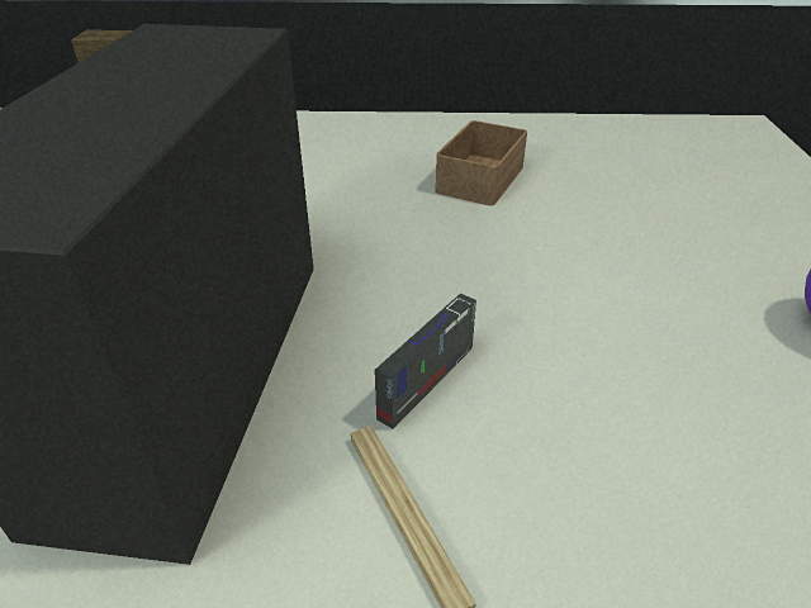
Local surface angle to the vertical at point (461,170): 0°
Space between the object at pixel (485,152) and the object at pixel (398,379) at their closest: 14.9 centimetres
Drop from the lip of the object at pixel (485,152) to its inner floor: 2.8 centimetres
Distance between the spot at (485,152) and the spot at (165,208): 34.9 centimetres
